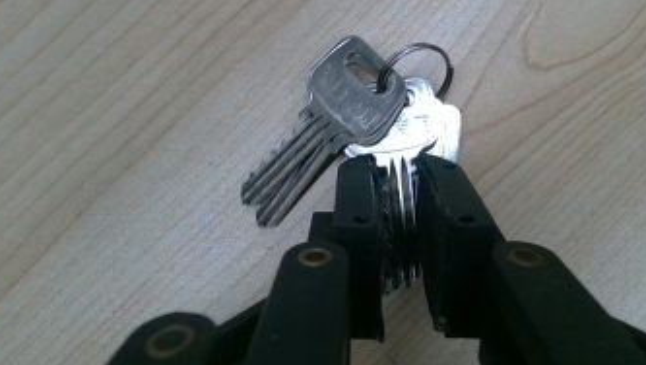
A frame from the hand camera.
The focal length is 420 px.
[request] Of the two, the keys located at (x=369, y=129) and the surface at (x=55, y=18), which is closest to the camera?
[reply] The keys located at (x=369, y=129).
[request] Range to the surface at (x=251, y=298) in millimeters? No need to be exact.
[reply] Approx. 114mm.
[request] What's the spatial distance between the surface at (x=142, y=18) and the keys located at (x=369, y=129) in millimeters? No need to be exact.
[reply] Approx. 77mm.
